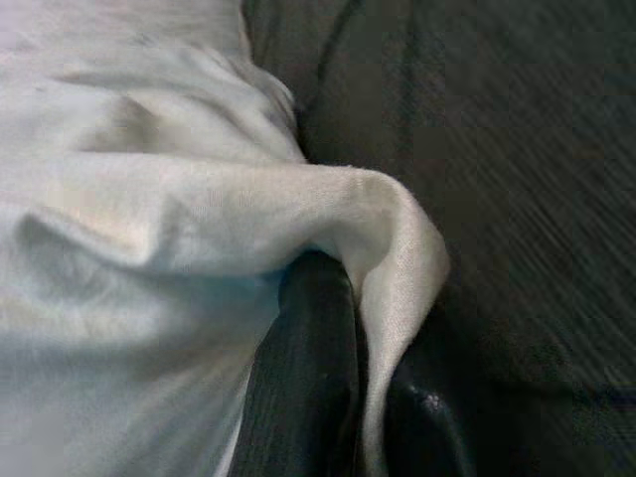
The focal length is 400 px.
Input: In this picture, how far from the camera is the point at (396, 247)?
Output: 6.7 centimeters
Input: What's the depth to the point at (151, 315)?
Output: 8.0 centimeters
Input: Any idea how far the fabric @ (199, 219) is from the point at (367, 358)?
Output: 3.8 centimeters
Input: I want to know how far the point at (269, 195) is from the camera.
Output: 7.3 centimeters
